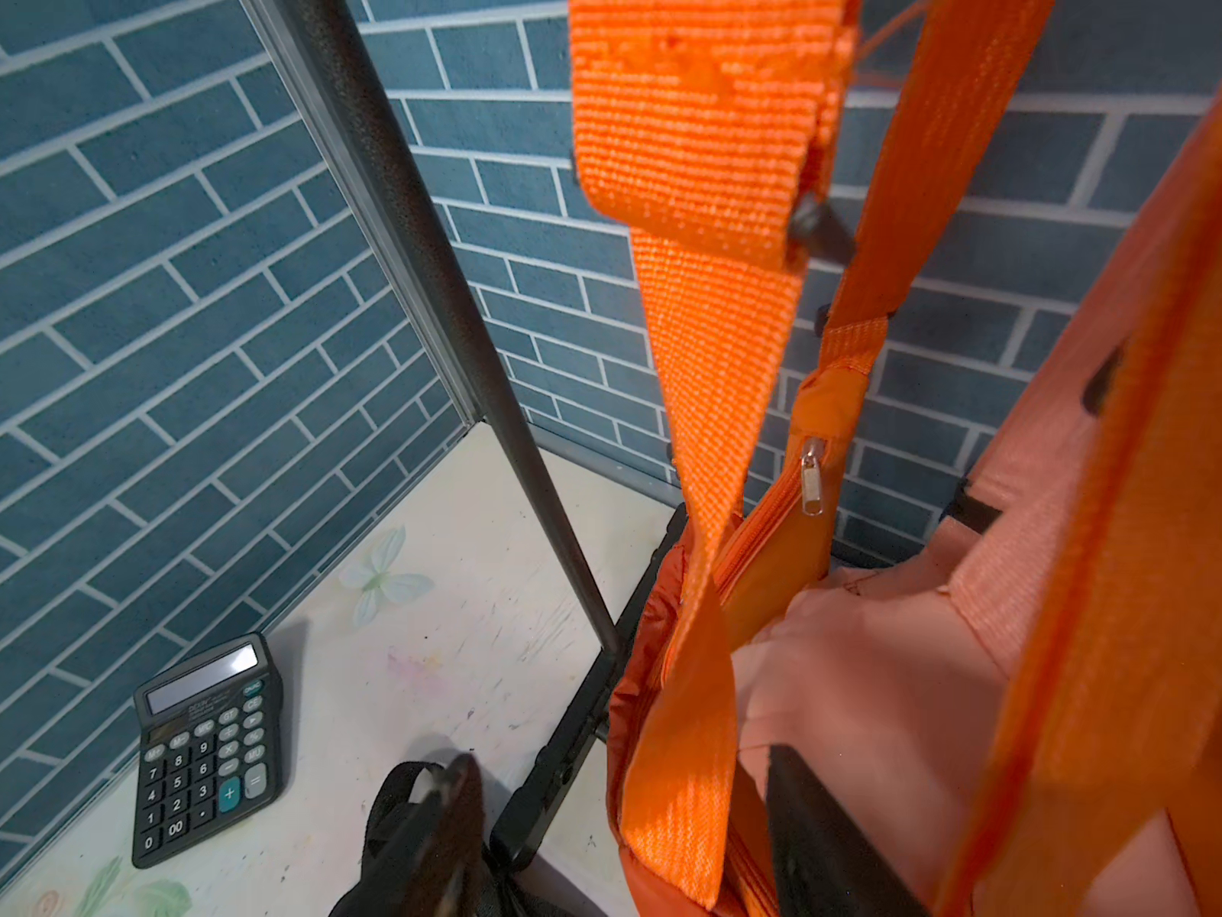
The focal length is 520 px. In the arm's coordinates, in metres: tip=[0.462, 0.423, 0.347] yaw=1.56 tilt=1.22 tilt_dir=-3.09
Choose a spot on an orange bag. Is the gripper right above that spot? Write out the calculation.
Orange bag: pixel (707, 87)
Going straight down, the gripper lands at: (668, 874)
Gap right in the picture ≈ 0.026 m
Gap up in the picture ≈ 0.050 m
Picture right, in the arm's axes = (cos(yaw), sin(yaw)) = (cos(1.56), sin(1.56)) = (0.011, 1.000)
Picture up, in the arm's axes = (-sin(yaw), cos(yaw)) = (-1.000, 0.011)
Move = gap right × picture right + gap up × picture up = 0.026 × (0.011, 1.000) + 0.050 × (-1.000, 0.011) = (-0.050, 0.027) m
Target = tip + move = (0.462, 0.423) + (-0.050, 0.027) = (0.412, 0.450) m
Distance to move = √((-0.050)² + 0.027²) = 0.057 m
Lined up (within 0.02 m)? 0.057 ≥ 0.02, so no
